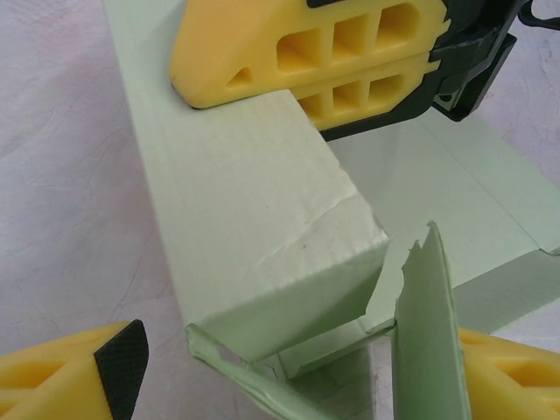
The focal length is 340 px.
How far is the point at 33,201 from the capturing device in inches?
7.52

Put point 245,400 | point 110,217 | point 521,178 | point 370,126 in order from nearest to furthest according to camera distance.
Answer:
point 370,126 → point 245,400 → point 110,217 → point 521,178

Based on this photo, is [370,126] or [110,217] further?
[110,217]

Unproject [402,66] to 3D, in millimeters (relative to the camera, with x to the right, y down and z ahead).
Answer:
(33, -37, 88)

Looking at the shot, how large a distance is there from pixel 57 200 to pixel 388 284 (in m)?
0.18

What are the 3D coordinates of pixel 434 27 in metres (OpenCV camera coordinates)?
(0.037, -0.043, 0.080)

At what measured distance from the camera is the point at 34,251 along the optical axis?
0.17 m

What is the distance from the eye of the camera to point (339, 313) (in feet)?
0.27

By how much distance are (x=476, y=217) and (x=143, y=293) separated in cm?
17.9

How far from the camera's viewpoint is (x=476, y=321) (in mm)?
155

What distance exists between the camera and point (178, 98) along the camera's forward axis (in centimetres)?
8.6

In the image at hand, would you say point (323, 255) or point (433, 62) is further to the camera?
point (433, 62)

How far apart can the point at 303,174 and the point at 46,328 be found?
14.7 cm

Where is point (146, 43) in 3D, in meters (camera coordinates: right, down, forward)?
(-0.038, -0.049, 0.101)

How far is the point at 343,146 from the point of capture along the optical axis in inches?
8.64

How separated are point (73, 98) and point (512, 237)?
294 millimetres

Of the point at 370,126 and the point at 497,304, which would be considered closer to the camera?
the point at 370,126

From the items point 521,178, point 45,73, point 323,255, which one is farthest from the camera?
point 45,73

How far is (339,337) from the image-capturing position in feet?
0.49

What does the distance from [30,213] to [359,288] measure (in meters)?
0.19

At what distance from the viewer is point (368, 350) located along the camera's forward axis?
0.486ft

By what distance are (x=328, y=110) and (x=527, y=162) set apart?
18.6 cm

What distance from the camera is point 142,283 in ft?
0.54
